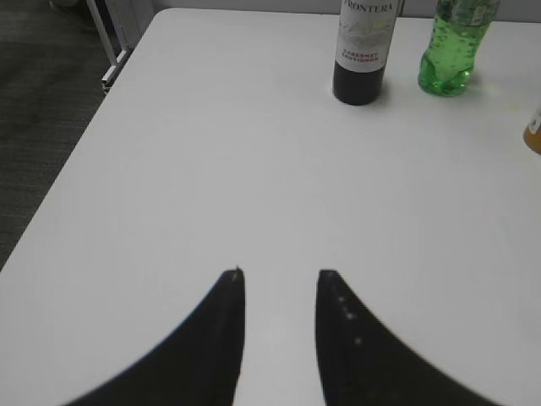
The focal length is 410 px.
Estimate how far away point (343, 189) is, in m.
0.437
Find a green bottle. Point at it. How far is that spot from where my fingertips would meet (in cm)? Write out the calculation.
Where the fingertips would meet: pixel (280, 303), depth ≈ 12.0 cm
Green bottle: pixel (462, 21), depth ≈ 45.5 cm
Forward = object depth - fingertip depth = 45.5 - 12.0 = 33.5 cm
Right of the fingertips ≈ 20.4 cm
Down from the fingertips ≈ -21.7 cm
Distance = √(forward² + right² + down²) = √(33.5² + 20.4² + (-21.7)²) = 44.8 cm
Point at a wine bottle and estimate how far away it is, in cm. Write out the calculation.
Position in the image: (367, 20)
Edges: (336, 46), (387, 54)
Size in the image = √((387 - 336)² + (54 - 46)²) = 52 px
Physical size ≈ 5.7 cm
Distance = focal length · physical size / size in the image = 410 · 5.7 / 52 = 44.9 cm
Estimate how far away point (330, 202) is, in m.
0.428
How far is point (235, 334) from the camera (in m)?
0.100
